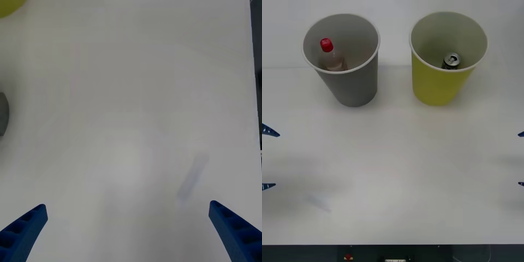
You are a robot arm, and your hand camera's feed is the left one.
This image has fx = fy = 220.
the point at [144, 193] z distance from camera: 12.9 inches
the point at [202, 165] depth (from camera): 13.1 inches
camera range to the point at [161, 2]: 16.6 inches
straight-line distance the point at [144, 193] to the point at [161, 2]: 13.9 inches
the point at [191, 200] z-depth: 12.6 inches
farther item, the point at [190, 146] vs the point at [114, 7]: the point at [114, 7]
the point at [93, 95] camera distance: 14.9 inches
